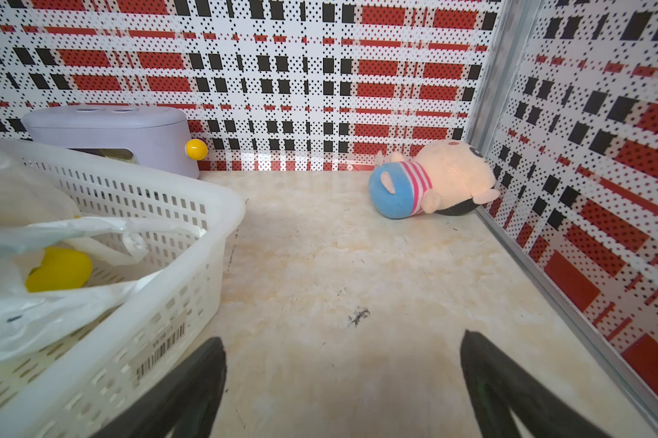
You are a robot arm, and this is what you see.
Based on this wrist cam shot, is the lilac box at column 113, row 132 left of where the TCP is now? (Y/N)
Y

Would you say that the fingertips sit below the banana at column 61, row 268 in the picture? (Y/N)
Y

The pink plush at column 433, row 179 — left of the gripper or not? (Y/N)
N

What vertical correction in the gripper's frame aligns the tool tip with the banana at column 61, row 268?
1.4 inches down

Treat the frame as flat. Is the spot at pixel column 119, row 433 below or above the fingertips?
below

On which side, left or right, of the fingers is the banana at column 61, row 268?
left

